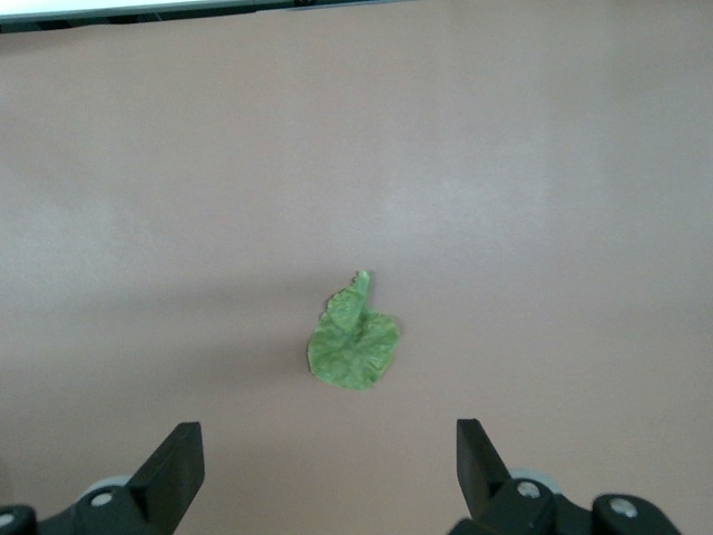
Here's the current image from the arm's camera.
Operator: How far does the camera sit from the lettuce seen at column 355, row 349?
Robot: 21.1 inches.
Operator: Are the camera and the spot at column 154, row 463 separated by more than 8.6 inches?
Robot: No.
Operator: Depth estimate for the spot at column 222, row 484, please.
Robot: 21.7 inches.
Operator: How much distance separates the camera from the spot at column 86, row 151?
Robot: 21.0 inches.
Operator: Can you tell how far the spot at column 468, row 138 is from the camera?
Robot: 20.6 inches.
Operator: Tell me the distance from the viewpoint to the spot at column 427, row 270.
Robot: 21.0 inches.
